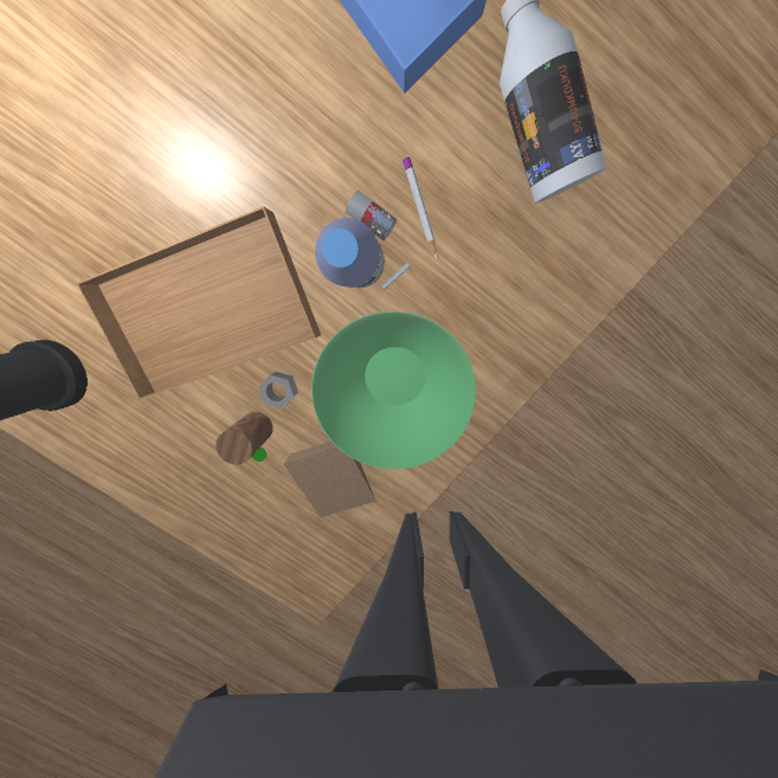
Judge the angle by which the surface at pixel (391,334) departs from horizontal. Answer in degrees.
50 deg
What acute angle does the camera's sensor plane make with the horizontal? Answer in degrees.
16 deg
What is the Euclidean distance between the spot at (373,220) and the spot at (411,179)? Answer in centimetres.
6.1 cm
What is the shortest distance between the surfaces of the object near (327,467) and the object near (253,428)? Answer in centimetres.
3.6 cm
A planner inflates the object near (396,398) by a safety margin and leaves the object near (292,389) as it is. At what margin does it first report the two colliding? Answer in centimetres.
5.8 cm
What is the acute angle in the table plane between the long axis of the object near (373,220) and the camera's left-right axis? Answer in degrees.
35 deg
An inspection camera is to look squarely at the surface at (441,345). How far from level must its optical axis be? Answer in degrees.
30 deg
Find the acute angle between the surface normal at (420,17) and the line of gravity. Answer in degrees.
0 deg
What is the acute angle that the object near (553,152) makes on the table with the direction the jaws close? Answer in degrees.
68 deg
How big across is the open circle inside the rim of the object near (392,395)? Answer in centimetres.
16.6 cm
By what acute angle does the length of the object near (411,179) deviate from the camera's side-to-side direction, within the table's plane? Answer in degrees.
70 deg
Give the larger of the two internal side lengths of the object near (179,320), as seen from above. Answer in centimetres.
23.2 cm
